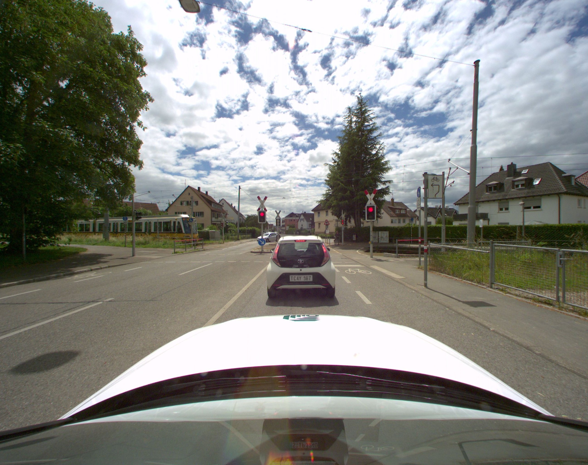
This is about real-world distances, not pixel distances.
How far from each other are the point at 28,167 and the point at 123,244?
49.1ft

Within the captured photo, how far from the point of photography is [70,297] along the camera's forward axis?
216 inches

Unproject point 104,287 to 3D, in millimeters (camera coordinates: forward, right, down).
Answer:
(6426, -5660, 1632)

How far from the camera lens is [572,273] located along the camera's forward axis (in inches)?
262

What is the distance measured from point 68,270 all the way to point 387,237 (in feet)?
75.6

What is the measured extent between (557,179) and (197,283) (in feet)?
138

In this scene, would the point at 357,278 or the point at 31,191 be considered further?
the point at 31,191

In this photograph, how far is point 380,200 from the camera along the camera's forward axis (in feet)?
86.7

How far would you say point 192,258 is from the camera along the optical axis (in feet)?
45.0

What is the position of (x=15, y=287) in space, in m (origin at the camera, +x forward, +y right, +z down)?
(6.81, -8.75, 1.71)

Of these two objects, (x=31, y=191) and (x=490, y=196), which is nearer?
(x=31, y=191)

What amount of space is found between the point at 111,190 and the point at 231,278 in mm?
12418

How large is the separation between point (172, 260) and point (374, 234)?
21367 mm

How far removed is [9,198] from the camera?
417 inches

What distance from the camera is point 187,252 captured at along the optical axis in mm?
17567

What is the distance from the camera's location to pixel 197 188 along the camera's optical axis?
58986 millimetres

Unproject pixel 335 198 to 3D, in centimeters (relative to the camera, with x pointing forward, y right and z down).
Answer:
(2648, 453, -385)

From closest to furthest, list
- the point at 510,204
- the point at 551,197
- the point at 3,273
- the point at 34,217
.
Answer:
the point at 3,273 < the point at 34,217 < the point at 551,197 < the point at 510,204

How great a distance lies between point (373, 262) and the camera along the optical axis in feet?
36.6

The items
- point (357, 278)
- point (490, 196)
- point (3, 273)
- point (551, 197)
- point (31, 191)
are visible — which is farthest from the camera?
point (490, 196)

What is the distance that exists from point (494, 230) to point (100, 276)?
3037cm

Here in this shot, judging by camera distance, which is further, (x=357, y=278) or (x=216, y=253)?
(x=216, y=253)

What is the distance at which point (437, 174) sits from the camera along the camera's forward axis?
19.6 feet
